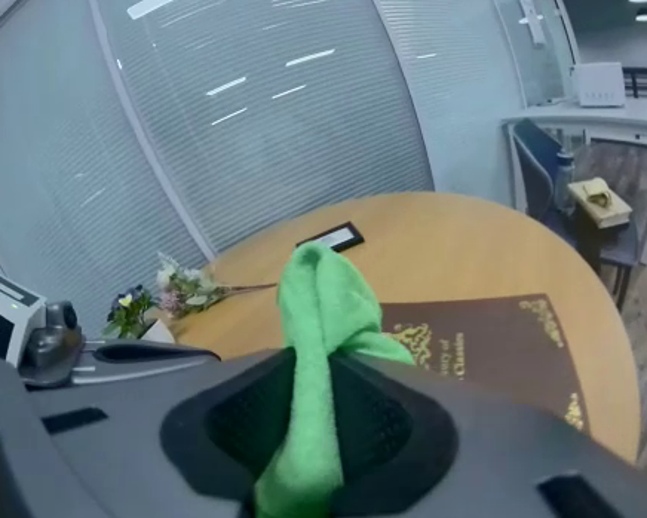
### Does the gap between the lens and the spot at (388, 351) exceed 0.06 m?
Yes

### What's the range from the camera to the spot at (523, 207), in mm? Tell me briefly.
The spot at (523, 207) has a depth from the camera of 1338 mm.

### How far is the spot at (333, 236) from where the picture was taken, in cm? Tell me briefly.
From the viewpoint of this photo, the spot at (333, 236) is 52.4 cm away.

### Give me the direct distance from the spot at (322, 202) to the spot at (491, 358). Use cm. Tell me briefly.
Straight-line distance, the spot at (322, 202) to the spot at (491, 358): 82.7 cm.

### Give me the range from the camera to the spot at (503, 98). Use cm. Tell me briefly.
The distance between the lens and the spot at (503, 98) is 100.1 cm.

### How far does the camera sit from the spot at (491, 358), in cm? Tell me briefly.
The estimated depth of the spot at (491, 358) from the camera is 14.4 cm.

